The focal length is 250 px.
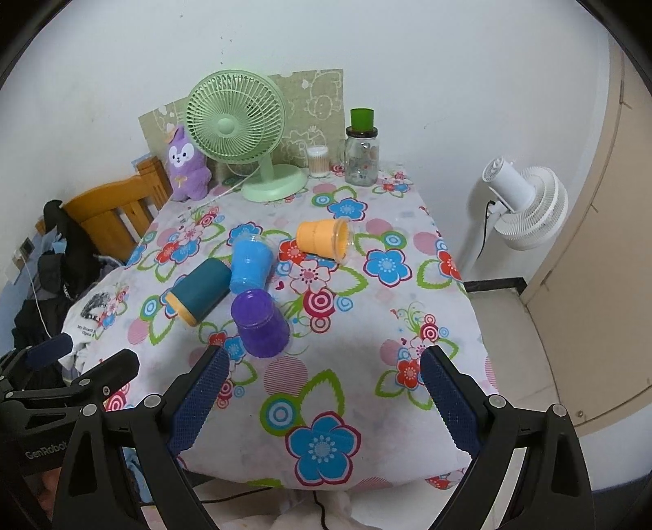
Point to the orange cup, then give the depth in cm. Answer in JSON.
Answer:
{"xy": [324, 239], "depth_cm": 38.3}

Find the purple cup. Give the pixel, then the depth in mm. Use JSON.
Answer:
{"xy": [261, 324], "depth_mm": 269}

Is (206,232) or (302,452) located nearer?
(302,452)

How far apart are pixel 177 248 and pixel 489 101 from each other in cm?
93.1

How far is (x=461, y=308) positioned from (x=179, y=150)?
73.7 cm

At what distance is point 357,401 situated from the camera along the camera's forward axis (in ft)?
0.900

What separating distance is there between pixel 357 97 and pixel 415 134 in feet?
0.644

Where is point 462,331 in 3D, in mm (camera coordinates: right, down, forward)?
(200, 76, 318)

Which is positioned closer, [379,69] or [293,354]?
[293,354]

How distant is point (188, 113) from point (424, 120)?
1.954ft

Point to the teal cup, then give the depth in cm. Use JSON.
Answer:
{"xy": [200, 292], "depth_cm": 34.3}

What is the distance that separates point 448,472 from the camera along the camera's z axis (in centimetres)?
20.1

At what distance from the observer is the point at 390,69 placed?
0.454 meters

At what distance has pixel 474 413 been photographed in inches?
2.49

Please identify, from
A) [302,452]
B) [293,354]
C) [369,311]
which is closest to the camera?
[302,452]

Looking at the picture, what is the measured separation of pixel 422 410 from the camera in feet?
0.845

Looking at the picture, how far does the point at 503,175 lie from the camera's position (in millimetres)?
500

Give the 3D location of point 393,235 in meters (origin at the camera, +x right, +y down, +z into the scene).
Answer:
(0.130, -0.082, 0.457)

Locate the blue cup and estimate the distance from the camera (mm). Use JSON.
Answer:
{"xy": [250, 265], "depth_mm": 356}

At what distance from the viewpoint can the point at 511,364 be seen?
0.934 m

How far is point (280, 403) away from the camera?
278mm
